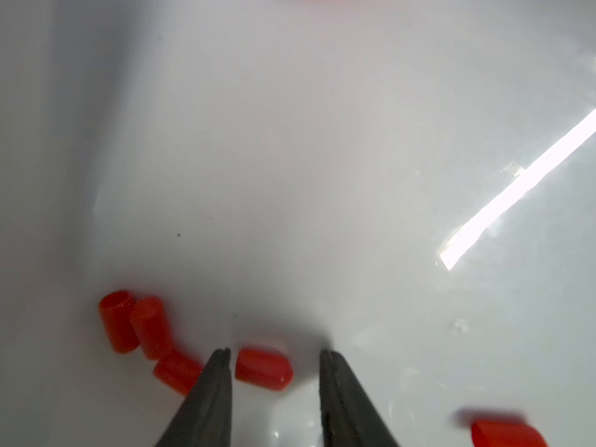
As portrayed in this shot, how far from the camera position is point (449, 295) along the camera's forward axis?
8.5 centimetres

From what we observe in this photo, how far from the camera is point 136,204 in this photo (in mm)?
81

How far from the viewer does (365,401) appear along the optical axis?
0.251 ft

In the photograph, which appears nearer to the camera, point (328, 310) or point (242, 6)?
point (242, 6)

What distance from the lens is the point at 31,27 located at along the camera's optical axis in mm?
61

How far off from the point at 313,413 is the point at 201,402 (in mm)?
49

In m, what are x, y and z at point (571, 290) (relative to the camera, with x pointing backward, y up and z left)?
(-0.081, -0.015, -0.068)

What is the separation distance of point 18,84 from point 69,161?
20 mm

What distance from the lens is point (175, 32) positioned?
62 millimetres

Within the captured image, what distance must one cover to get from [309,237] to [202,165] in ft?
0.108

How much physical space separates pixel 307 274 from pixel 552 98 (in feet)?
0.216

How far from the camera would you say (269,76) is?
0.212 feet

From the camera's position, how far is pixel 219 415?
3.30 inches

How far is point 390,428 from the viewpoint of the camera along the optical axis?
0.109 meters

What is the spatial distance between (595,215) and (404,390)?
0.222ft

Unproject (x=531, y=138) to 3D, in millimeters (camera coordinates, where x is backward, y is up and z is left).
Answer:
(-66, 17, -49)

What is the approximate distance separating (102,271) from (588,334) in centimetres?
13.8

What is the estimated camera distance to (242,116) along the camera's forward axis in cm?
6.9

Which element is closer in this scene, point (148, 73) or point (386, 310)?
point (148, 73)

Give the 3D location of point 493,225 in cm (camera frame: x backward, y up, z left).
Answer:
(-7.5, 0.0, -4.7)

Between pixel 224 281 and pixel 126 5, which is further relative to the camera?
pixel 224 281
